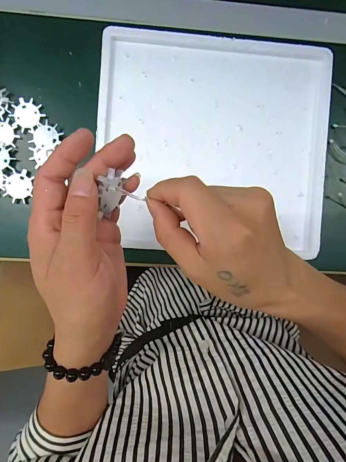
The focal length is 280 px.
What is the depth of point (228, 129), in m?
0.330
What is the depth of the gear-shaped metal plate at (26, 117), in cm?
33.8
